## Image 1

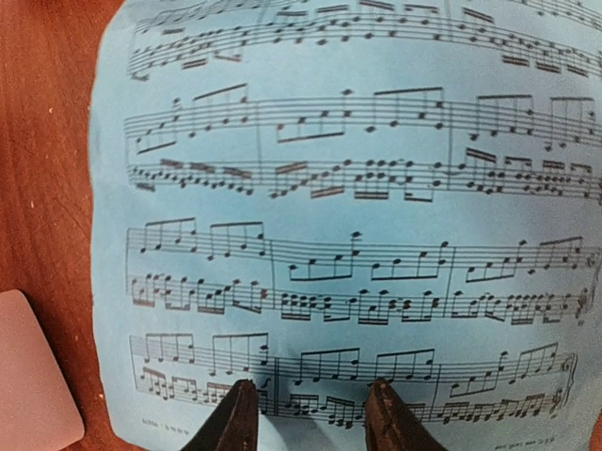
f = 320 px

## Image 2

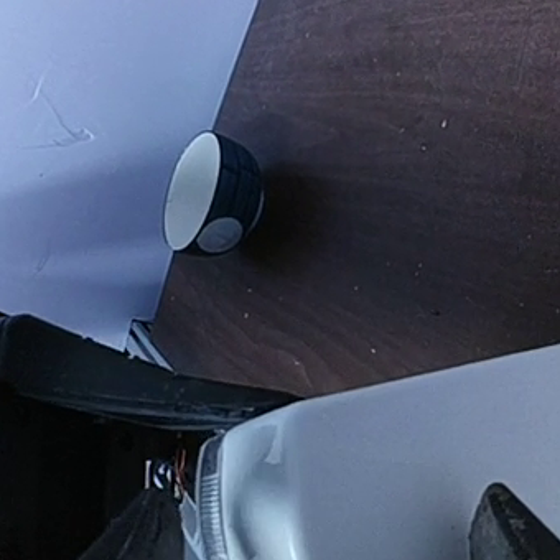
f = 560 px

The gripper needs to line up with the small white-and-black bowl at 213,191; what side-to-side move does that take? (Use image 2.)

8.6 centimeters to the left

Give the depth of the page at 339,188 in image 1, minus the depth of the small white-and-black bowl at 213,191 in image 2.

-36.6 centimeters

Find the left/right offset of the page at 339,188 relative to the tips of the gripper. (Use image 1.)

0.8 centimeters to the right

